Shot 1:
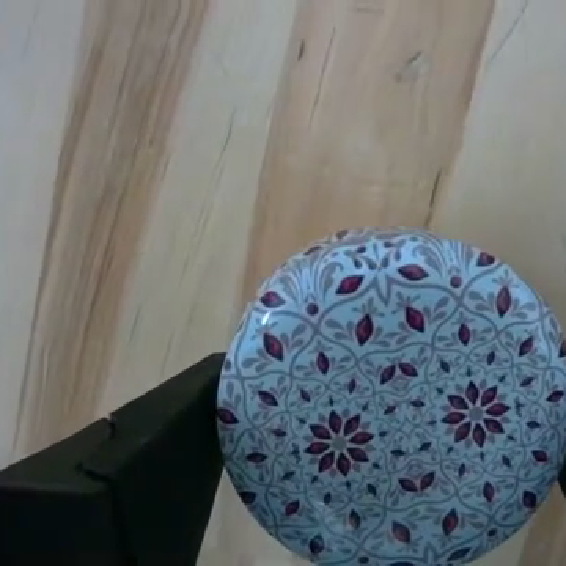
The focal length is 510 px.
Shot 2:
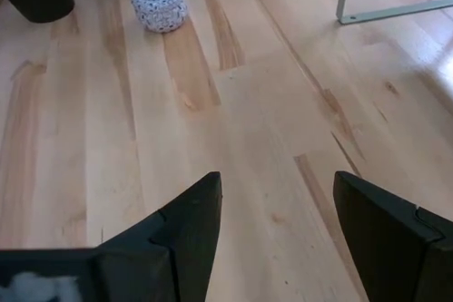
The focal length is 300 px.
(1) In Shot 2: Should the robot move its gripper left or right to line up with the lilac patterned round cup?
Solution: left
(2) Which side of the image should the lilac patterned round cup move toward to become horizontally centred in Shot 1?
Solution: left
